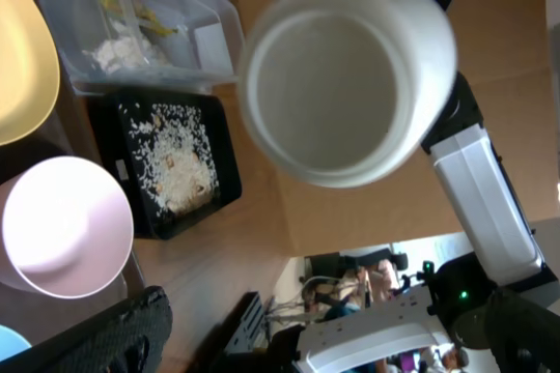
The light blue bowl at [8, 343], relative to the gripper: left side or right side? left
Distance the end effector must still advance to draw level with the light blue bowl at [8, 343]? 8.5 cm
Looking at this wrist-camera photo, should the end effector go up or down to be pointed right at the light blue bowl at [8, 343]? down
